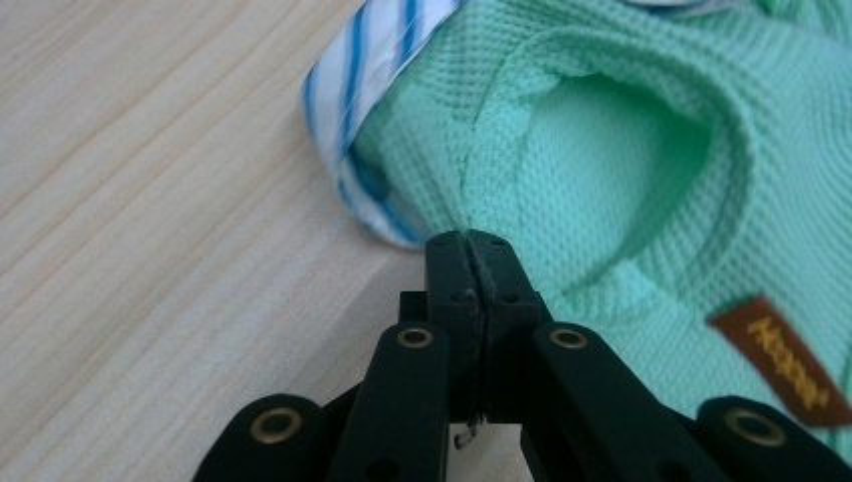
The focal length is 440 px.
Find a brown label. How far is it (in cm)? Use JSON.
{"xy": [776, 348], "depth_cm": 9.0}
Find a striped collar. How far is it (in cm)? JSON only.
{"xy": [370, 69], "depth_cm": 10.8}
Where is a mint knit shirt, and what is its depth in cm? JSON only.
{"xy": [625, 169], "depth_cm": 10.2}
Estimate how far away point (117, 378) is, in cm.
11.0
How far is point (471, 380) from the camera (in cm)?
7.8
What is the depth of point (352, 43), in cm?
10.9
